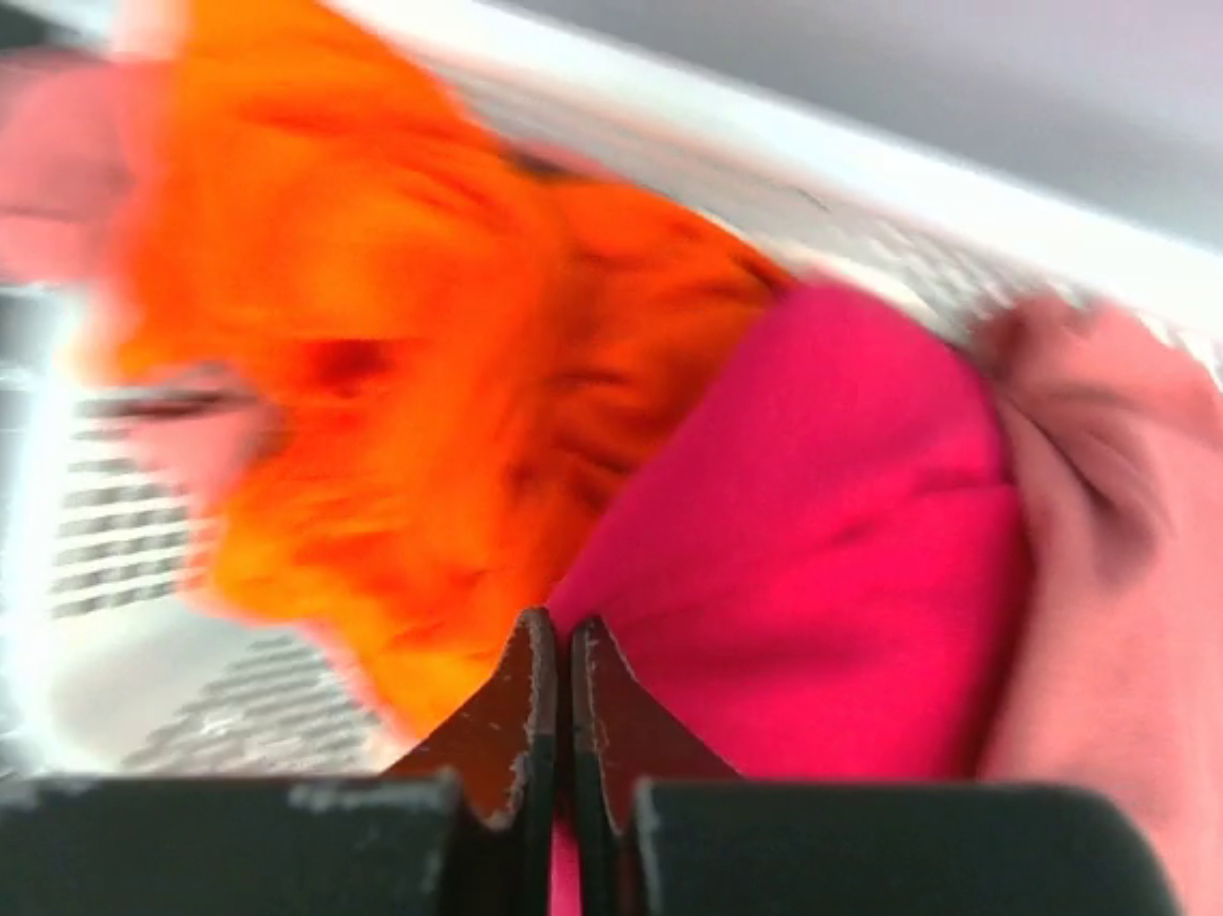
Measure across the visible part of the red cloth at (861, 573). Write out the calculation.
Physical size ≈ 8.5 cm
Opposite edges: (681, 431), (999, 683)
Size in the image = √((999 − 681)² + (683 − 431)²) = 406 px
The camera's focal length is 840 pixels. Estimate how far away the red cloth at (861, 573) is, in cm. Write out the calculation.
Distance = focal length × physical size / size in the image = 840 × 8.5 / 406 = 17.6 cm
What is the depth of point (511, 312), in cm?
21.8
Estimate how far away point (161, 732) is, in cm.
29.4
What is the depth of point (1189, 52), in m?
0.19
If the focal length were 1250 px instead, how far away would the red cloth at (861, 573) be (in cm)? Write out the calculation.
Distance = focal length × physical size / size in the image = 1250 × 8.5 / 406 = 26.2 cm
